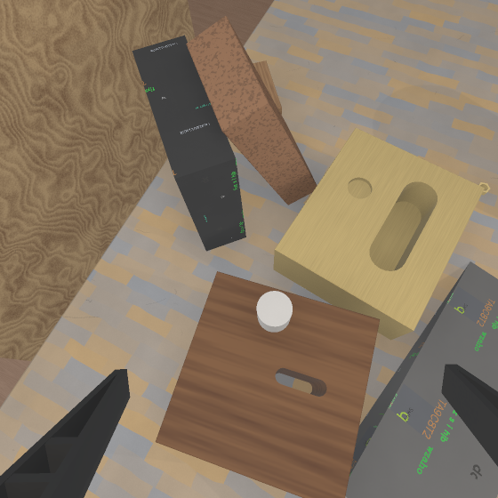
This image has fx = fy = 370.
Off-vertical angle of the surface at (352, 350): 90°
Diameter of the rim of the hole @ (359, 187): 19mm
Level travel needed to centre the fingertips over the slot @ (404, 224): 150mm
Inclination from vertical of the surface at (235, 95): 69°
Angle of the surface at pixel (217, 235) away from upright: 0°
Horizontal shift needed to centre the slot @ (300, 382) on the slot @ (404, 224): 140mm
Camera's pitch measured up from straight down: 21°
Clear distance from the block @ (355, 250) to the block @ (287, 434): 12mm
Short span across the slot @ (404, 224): 27mm
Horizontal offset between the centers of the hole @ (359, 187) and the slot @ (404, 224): 43mm
